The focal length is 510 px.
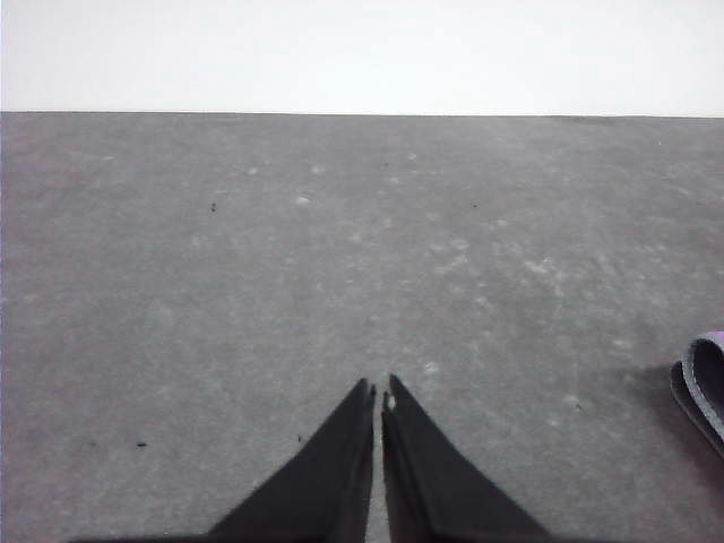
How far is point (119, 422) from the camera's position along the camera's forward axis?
25.5 centimetres

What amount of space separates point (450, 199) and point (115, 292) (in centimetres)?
30.0

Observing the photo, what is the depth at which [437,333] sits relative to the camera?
32.4 centimetres

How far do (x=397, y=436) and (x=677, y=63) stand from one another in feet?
2.701

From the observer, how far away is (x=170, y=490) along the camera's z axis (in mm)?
225

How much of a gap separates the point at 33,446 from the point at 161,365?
0.227 ft

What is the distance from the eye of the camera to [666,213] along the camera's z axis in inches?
19.22

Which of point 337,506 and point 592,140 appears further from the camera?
point 592,140

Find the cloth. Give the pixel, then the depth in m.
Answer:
[703, 390], 0.260 m

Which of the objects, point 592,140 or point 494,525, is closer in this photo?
point 494,525

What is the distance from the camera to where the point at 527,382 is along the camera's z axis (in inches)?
11.43

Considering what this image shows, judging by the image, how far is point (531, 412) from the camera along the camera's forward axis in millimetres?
272

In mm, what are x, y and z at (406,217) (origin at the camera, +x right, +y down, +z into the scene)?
(27, -47, 459)

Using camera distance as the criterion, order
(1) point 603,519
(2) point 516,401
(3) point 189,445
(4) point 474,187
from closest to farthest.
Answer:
1. (1) point 603,519
2. (3) point 189,445
3. (2) point 516,401
4. (4) point 474,187

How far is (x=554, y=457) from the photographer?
0.249 meters

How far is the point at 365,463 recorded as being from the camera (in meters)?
0.098

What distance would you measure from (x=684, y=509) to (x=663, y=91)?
693 mm

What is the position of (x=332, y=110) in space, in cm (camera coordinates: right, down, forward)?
(-6.1, -22.1, 70.8)
